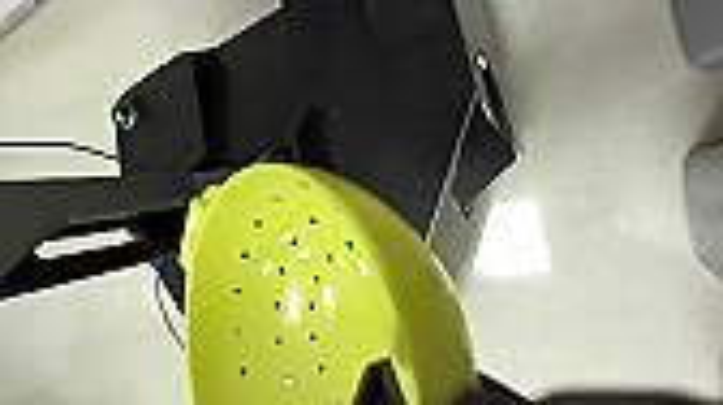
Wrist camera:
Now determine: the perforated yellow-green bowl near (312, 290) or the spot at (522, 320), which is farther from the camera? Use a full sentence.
In this photo, of the perforated yellow-green bowl near (312, 290) and the spot at (522, 320), the more distant one is the spot at (522, 320).
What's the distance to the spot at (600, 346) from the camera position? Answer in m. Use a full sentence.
Looking through the camera, the spot at (600, 346) is about 0.655 meters away.
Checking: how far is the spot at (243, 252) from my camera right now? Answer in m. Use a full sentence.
The distance from the camera to the spot at (243, 252) is 0.180 meters.
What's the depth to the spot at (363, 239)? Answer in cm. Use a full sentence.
The spot at (363, 239) lies at roughly 13.7 centimeters from the camera.
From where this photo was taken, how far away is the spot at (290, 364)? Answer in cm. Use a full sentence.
The distance from the camera to the spot at (290, 364) is 17.5 centimeters.
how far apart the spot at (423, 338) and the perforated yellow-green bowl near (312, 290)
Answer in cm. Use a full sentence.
A straight line from the spot at (423, 338) to the perforated yellow-green bowl near (312, 290) would be 7.0 centimeters long.
